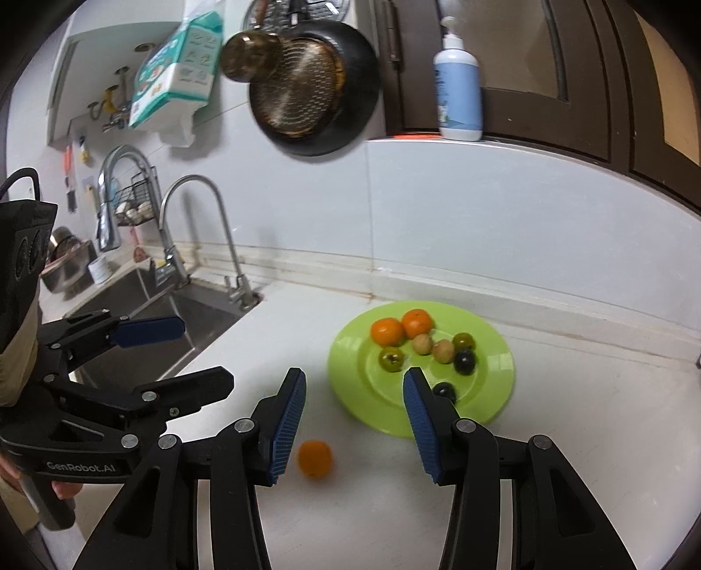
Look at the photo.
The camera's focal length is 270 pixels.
Prompt: How far away from the viewer does the surface at (x=187, y=315) sit in inches? Round it. Digits only.
Response: 19

Prompt: Distance of the surface at (x=447, y=210) from camera < 27 inches? Write 1 for yes and 0 for no.
Response: 1

Prompt: Would you say the surface at (x=286, y=187) sits under 9.6 inches away from the camera? Write 1 for yes and 0 for no.
Response: 0

Prompt: Distance from camera to the surface at (x=320, y=87): does it exceed 7.3 inches? Write 1 for yes and 0 for no.
Response: 1

Prompt: For the surface at (x=517, y=182) and the surface at (x=148, y=154), whose distance to the camera is larger?
Response: surface at (x=148, y=154)

Prompt: Find the distance between the surface at (x=447, y=210) and the surface at (x=148, y=154). In inches, please. Round it. Digits only.
Response: 33

